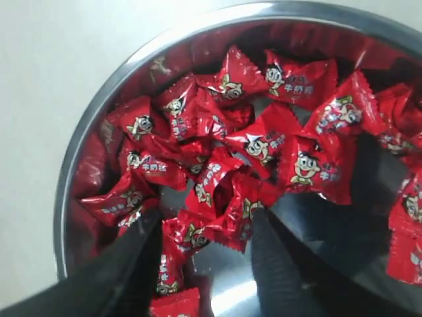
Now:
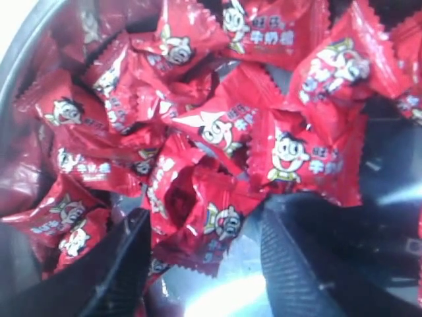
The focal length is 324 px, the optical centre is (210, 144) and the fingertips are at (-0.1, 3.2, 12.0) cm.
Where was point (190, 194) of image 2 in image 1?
[228, 191]
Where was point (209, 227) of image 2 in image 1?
[245, 214]
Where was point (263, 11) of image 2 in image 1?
[295, 72]
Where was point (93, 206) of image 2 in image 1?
[148, 196]
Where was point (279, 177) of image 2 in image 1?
[299, 181]
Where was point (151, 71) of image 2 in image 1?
[212, 103]
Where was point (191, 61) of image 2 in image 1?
[240, 98]
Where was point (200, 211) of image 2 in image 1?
[238, 203]
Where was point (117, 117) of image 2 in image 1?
[179, 132]
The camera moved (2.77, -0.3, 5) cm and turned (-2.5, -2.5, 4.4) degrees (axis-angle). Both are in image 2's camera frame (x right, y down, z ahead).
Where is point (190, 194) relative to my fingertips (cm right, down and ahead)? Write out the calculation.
Match in image 1: (228, 191)
Lens distortion: small
Corrected for the turn = (228, 191) rotated by (2.5, 2.5, -4.4) degrees = (245, 175)
Shift in x = 245 - 190 = 55 px
Pixels from centre = 245 - 210 = 35 px
Depth = (focal length * move right - pixels from centre * move ahead) / shift = (324 * 2.77 - 35 * 5) / 55 = (897.48 - 175) / 55 = 722.48 / 55 = 13.1 cm
Right of the camera = (x - centre x) * depth / focal length = (190 - 210) * 13.1 / 324 = -0.8 cm
Down from the camera = (y - centre y) * depth / focal length = (194 - 144) * 13.1 / 324 = 2.0 cm
Offset = (right, down, depth) - fingertips = (-0.8, 2.0, 13.1) - (-0.1, 3.2, 12.0) = (-0.7, -1.2, 1.1) cm
If I closed now, would that point be between the fingertips? maybe
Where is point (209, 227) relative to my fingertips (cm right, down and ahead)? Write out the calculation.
Match in image 1: (245, 214)
Lens distortion: small
Corrected for the turn = (245, 214) rotated by (2.5, 2.5, -4.4) degrees = (264, 196)
Shift in x = 264 - 209 = 55 px
Pixels from centre = 264 - 210 = 54 px
Depth = (focal length * move right - pixels from centre * move ahead) / shift = (324 * 2.77 - 54 * 5) / 55 = (897.48 - 270) / 55 = 627.48 / 55 = 11.4 cm
Right of the camera = (x - centre x) * depth / focal length = (209 - 210) * 11.4 / 324 = 0.0 cm
Down from the camera = (y - centre y) * depth / focal length = (227 - 144) * 11.4 / 324 = 2.9 cm
Offset = (right, down, depth) - fingertips = (0.0, 2.9, 11.4) - (-0.1, 3.2, 12.0) = (0.1, -0.3, -0.6) cm
If I closed now, would that point be between the fingertips? yes
